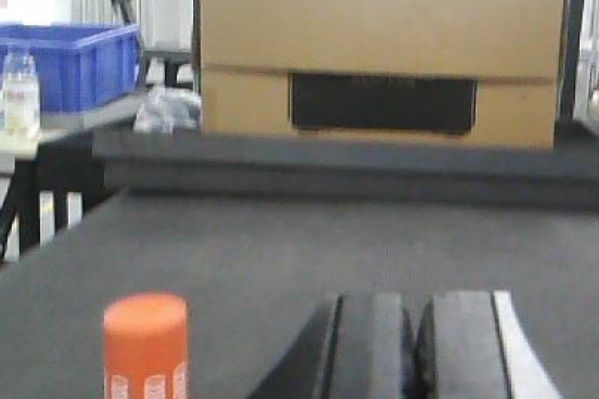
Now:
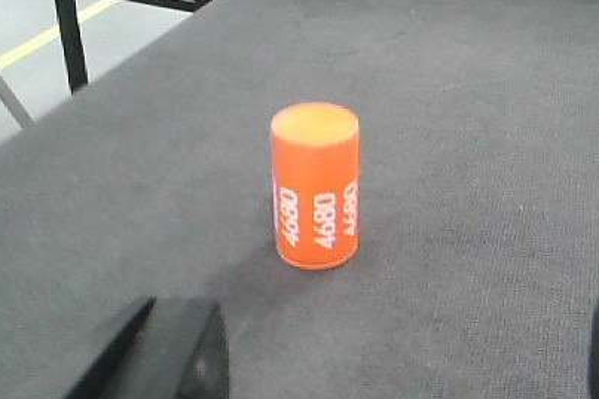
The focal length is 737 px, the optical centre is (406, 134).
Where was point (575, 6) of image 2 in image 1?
[392, 216]
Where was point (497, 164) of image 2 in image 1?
hidden
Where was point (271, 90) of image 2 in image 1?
[103, 313]
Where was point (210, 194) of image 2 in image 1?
out of view
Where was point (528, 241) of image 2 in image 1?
out of view
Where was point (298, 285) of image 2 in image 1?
out of view
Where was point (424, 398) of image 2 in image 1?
out of view
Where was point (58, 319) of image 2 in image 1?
out of view
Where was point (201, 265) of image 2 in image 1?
out of view
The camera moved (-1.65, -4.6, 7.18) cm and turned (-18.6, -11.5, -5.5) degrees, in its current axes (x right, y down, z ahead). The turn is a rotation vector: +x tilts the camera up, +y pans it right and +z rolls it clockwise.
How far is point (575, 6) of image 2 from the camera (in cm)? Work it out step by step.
Same point in image 1: (392, 216)
Lens distortion: small
Corrected for the turn = (392, 216) rotated by (18.6, 11.5, 5.5) degrees = (547, -22)
Shift in x = 547 − 575 = -28 px
Pixels from centre = 547 − 406 = 141 px
Depth = (focal length × move right − pixels from centre × move ahead) ÷ shift = (737 × (-1.65) − 141 × 7.18) ÷ (-28) = (-1216.05 − 1012.38) ÷ (-28) = -2228.43 ÷ (-28) = 79.6 cm
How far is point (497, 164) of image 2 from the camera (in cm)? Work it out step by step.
Same point in image 1: hidden, so can't triangulate
Depth by eye ≈ 51.4 cm
